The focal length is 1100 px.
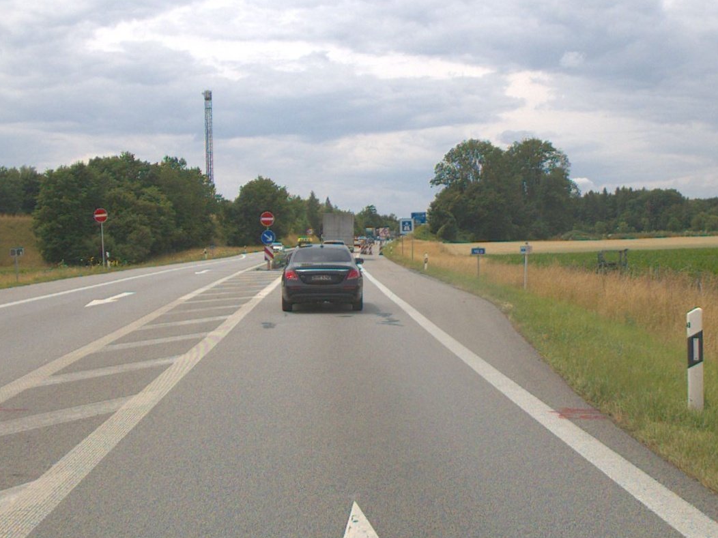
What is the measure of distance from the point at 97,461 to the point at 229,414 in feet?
7.63

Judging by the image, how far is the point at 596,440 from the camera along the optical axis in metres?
8.64

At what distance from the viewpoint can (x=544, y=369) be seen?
13426 mm

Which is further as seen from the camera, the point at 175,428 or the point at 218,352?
the point at 218,352

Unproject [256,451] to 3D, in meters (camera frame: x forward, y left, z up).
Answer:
(8.03, 0.75, -1.26)

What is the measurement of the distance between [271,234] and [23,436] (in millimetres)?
52589

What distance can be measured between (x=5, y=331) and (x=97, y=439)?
1120cm

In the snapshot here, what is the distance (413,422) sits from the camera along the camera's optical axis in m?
9.45

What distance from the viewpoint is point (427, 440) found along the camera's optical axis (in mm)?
8532

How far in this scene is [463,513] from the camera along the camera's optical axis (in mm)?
6228

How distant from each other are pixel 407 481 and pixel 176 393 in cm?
447

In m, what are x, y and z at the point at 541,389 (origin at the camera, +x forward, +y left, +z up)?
(11.64, -1.91, -1.20)

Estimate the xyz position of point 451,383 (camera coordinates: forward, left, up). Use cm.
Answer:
(1202, -100, -119)

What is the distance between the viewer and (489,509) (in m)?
6.40

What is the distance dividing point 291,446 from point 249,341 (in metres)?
8.76

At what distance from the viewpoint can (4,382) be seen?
38.9 ft

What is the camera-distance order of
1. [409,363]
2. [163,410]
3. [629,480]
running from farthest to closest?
[409,363]
[163,410]
[629,480]

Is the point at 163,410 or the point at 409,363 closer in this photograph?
the point at 163,410

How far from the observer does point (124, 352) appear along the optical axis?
15016mm

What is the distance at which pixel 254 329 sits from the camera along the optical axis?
19.2 m

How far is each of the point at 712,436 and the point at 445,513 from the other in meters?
2.83

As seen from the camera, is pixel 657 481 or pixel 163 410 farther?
pixel 163 410

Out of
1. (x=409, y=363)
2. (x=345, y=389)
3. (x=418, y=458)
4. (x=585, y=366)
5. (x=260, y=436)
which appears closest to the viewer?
(x=418, y=458)
